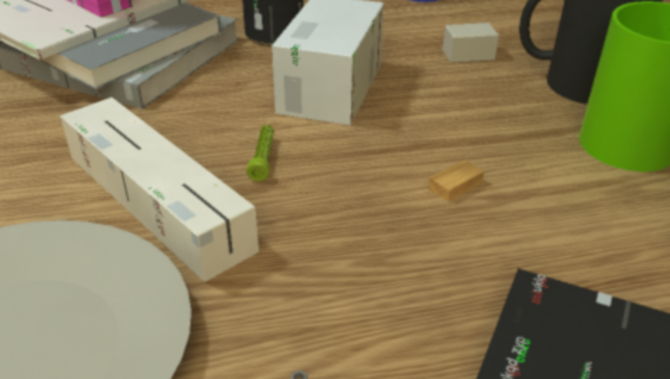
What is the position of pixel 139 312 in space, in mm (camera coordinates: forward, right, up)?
(430, -123, -77)

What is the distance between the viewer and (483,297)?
457 mm

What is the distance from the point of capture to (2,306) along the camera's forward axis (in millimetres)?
439

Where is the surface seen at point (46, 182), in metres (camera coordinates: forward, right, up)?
(0.555, -0.232, 0.005)

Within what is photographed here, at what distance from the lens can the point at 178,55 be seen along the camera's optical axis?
0.684 meters

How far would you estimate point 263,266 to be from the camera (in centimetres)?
47.8

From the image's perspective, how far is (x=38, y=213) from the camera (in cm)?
52.3

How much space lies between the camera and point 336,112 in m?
0.624

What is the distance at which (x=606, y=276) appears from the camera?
18.66 inches

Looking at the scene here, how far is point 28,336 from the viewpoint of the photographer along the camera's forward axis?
420 millimetres

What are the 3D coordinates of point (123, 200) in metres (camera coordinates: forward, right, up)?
(0.523, -0.161, -0.009)

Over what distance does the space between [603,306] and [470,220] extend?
13.1cm

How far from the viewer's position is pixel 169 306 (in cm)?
42.5
